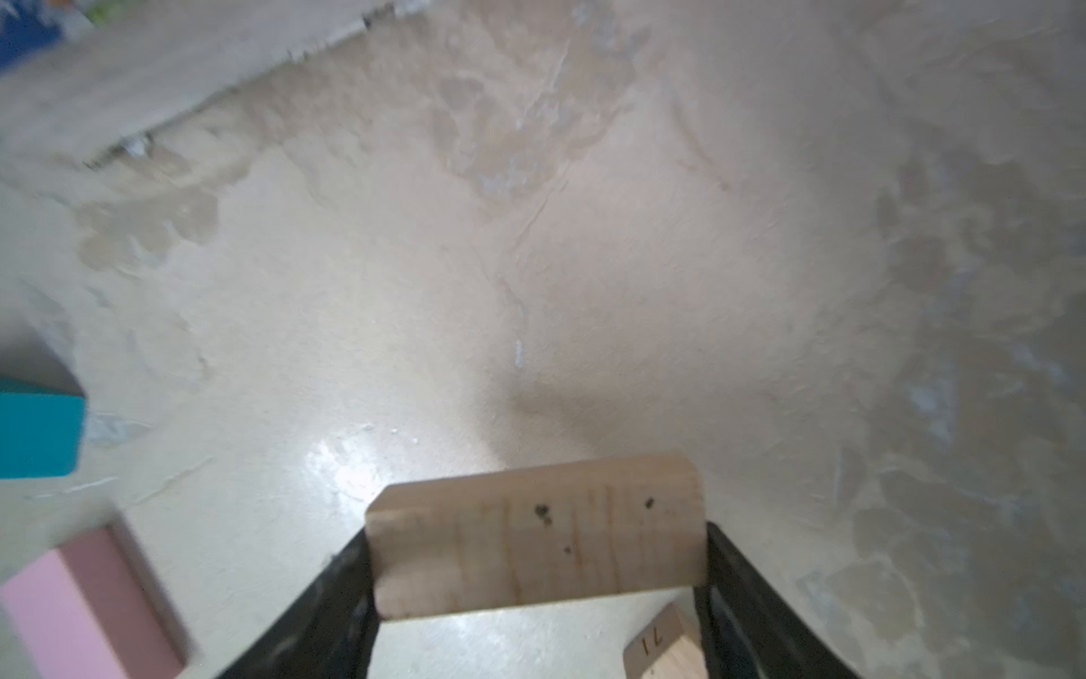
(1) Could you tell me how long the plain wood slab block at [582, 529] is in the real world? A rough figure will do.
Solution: 73 mm
